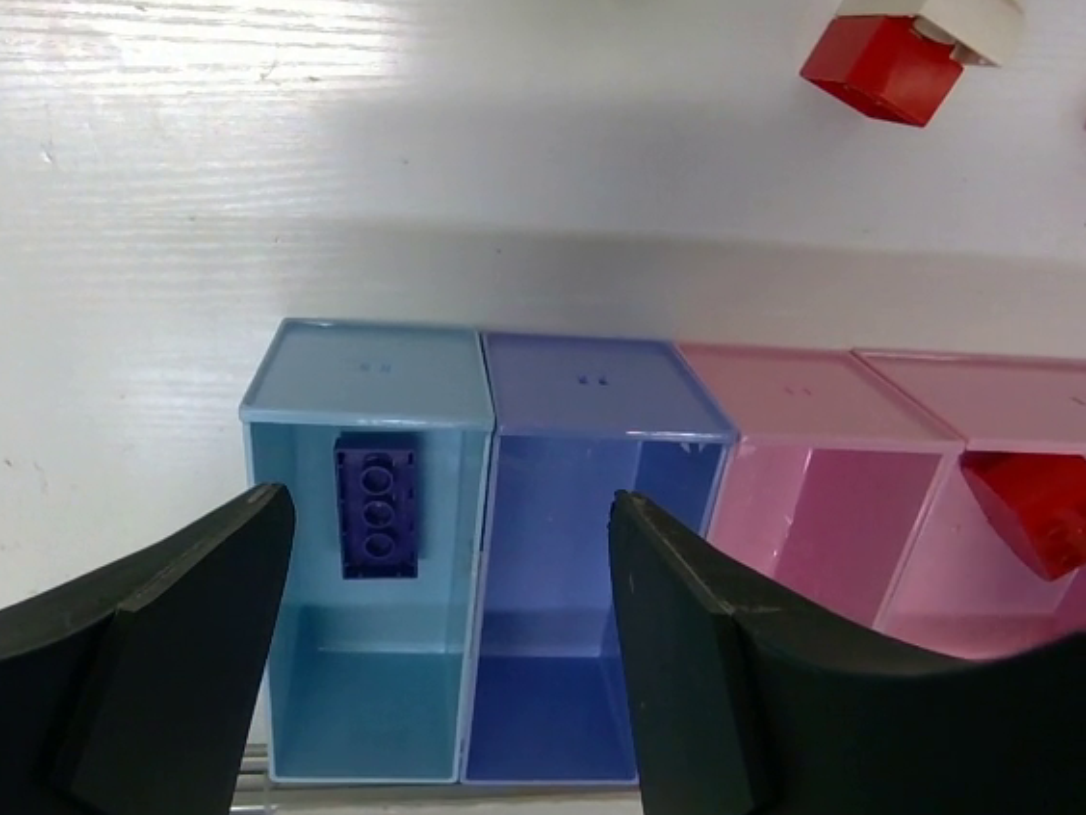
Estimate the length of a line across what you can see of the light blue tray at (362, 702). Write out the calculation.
True span ≈ 17.9 cm
Edges: (358, 781), (368, 324)
Apparent span = √((368 - 358)² + (781 - 324)²) = 457 px
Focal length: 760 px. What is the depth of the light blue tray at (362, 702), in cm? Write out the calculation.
Distance from the camera = focal length · true span / apparent span = 760 · 17.9 / 457 = 29.8 cm
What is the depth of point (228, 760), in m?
0.11
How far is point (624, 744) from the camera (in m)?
0.32
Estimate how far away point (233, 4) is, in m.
0.23
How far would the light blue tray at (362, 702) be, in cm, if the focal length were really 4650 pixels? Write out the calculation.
Distance from the camera = focal length · true span / apparent span = 4650 · 17.9 / 457 = 182.1 cm
